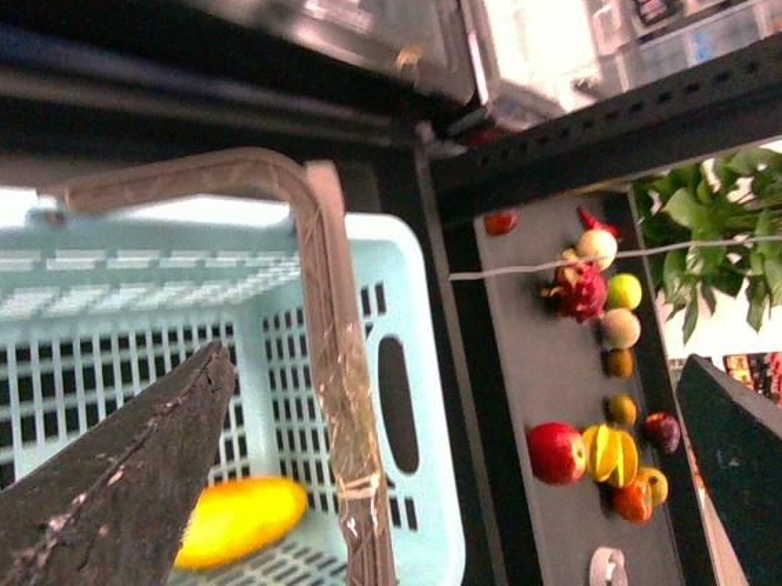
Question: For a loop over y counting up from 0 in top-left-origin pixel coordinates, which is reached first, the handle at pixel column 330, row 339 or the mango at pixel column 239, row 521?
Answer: The handle.

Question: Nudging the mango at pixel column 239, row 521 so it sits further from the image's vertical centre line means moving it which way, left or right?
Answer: Left.

